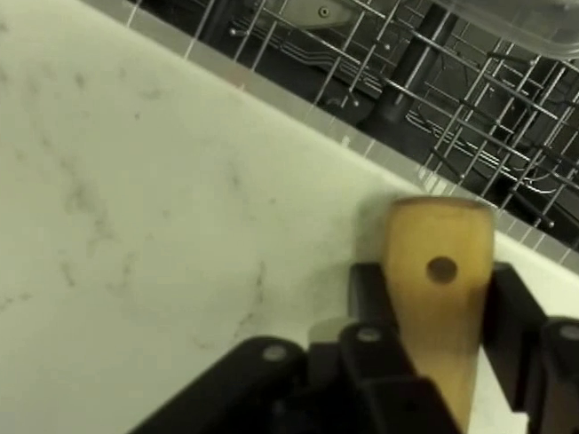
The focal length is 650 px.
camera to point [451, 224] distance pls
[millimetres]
153 millimetres.
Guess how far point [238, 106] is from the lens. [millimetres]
159 millimetres.
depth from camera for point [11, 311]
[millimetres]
177 millimetres.
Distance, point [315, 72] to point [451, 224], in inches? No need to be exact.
16 inches.
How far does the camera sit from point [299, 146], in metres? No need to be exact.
0.16 metres.
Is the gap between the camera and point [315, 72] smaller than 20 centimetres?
No.
